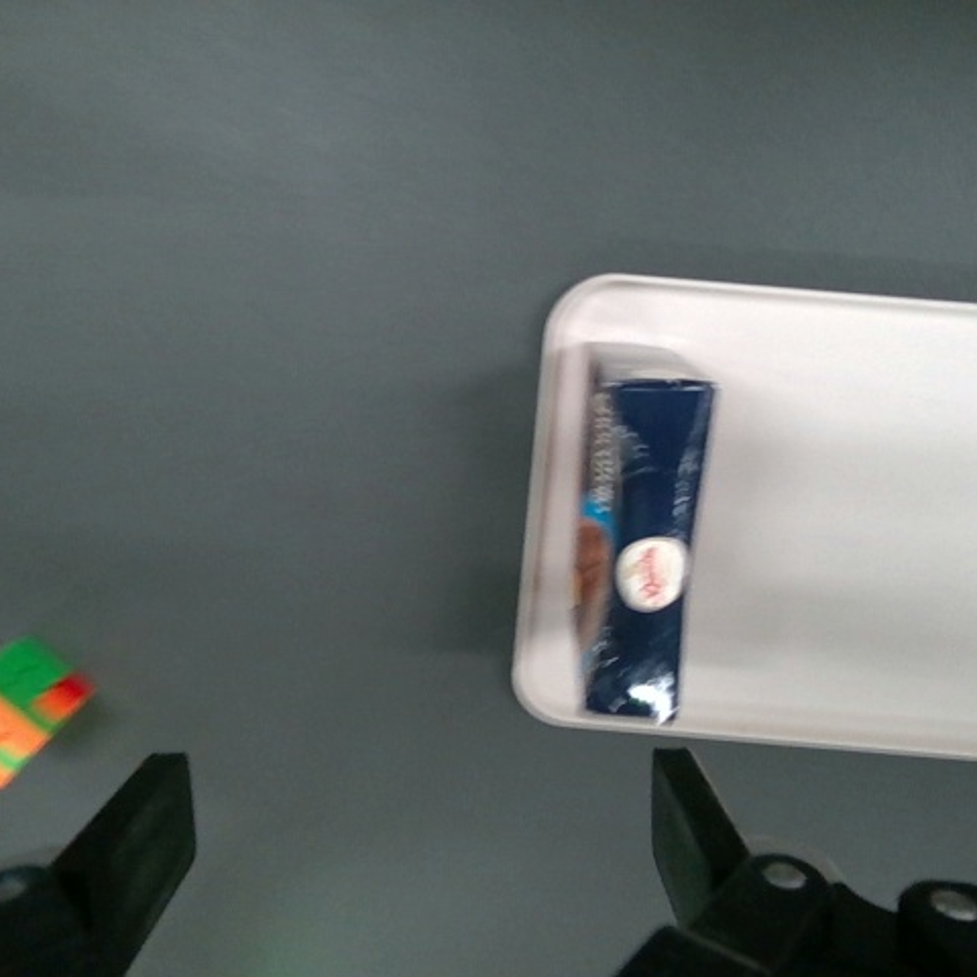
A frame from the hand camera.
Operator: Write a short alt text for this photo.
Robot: Dark blue box in a white tray
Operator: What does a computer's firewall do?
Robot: Filters network traffic to block unwanted connections
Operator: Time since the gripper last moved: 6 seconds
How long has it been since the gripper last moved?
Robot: It has been 6 seconds since the gripper last moved.
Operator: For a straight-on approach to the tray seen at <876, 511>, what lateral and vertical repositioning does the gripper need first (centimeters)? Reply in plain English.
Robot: Along its own axes, the gripper should go toward the tray seen at <876, 511> by 22.5 centimetres right and 0.4 centimetres up.
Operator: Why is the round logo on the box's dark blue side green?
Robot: It isn't green; it's white with red lettering.
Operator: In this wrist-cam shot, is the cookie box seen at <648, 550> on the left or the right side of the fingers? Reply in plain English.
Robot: Relative to my fingers, the cookie box seen at <648, 550> is on my right.
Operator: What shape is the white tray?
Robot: It looks like a rectangle with rounded corners.
